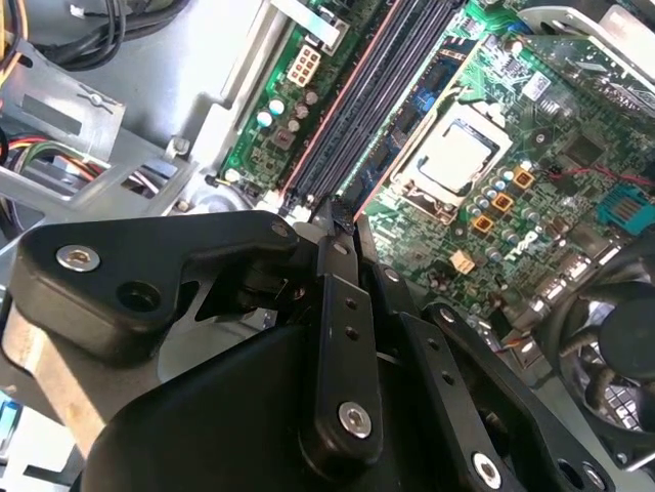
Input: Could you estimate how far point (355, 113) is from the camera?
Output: Approximately 0.23 meters.
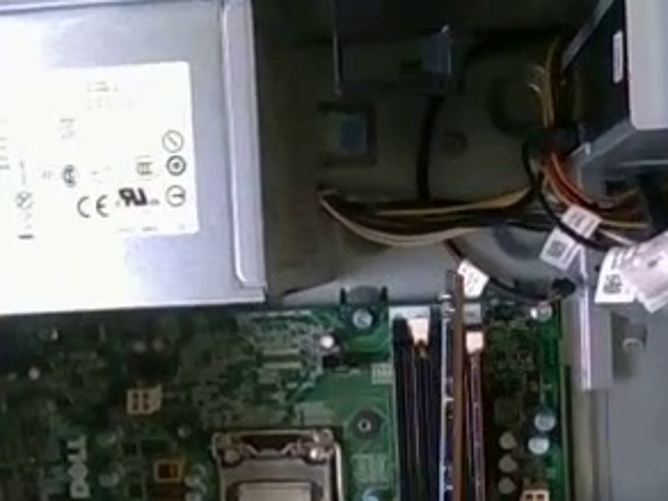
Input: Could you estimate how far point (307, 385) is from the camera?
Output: Approximately 0.37 meters.
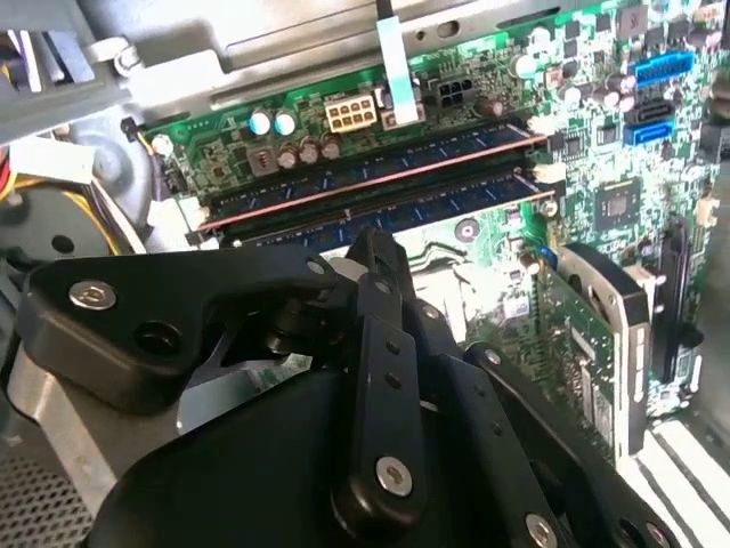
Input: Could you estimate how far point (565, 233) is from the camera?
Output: Approximately 0.22 meters.
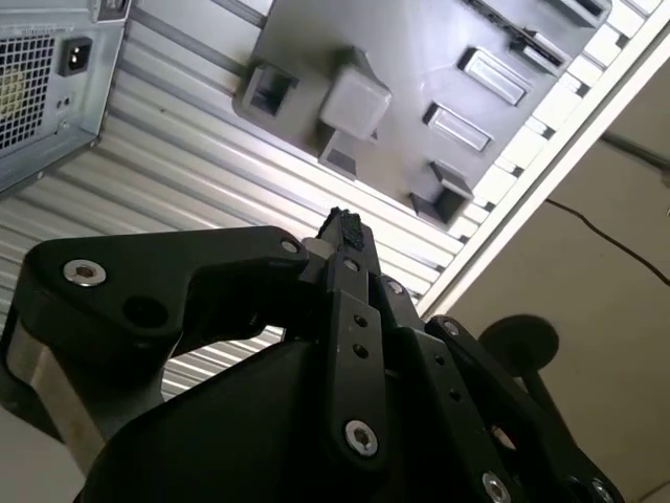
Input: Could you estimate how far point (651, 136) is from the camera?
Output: Approximately 1.16 meters.
